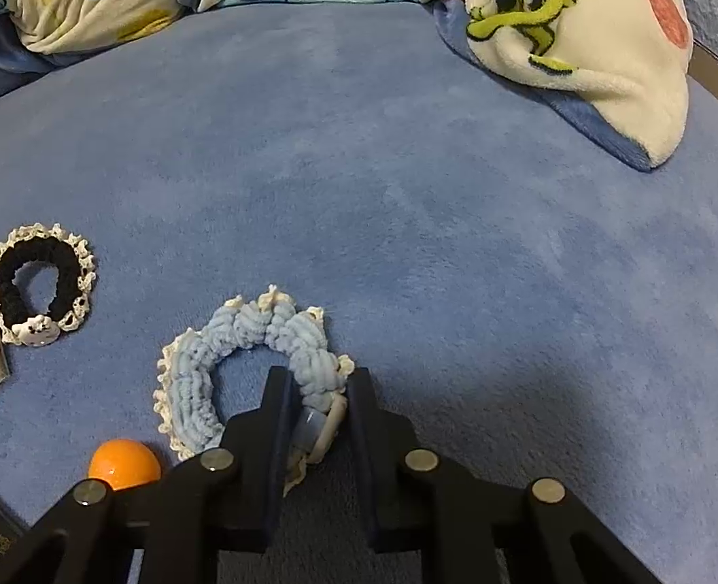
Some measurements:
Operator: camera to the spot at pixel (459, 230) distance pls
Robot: 16.4 cm
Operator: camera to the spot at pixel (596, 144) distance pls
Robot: 18.9 cm
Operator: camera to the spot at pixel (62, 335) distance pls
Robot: 15.4 cm
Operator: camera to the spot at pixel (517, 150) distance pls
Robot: 19.0 cm
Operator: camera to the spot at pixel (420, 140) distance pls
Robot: 20.1 cm
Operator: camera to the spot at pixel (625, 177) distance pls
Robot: 17.3 cm
